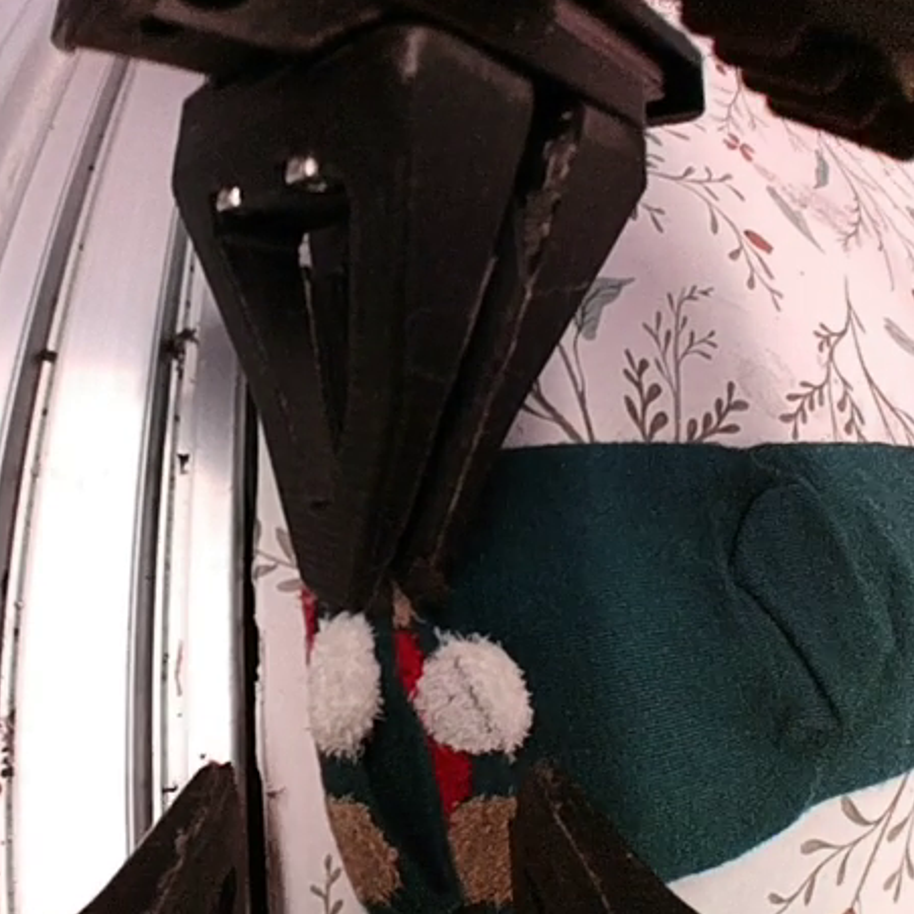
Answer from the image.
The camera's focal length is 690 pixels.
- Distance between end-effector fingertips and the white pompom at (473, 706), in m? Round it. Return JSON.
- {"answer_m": 0.02}
